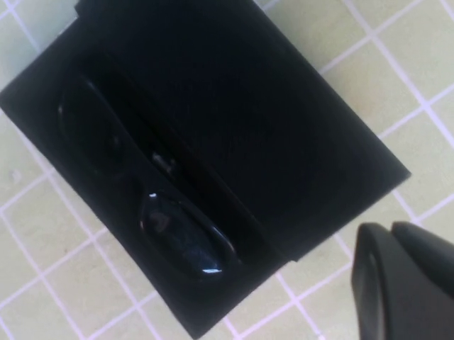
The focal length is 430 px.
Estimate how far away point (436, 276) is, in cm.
8.8
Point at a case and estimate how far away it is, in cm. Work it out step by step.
Location: (234, 120)
Edge pixels: (95, 212), (294, 47)
Span in pixels = √((294 − 95)² + (212 − 47)²) = 259 px
Actual span ≈ 13.0 cm
Distance = focal length × actual span ÷ span in pixels = 430 × 13.0 ÷ 259 = 21.6 cm
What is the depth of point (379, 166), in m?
0.188
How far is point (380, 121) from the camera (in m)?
0.242
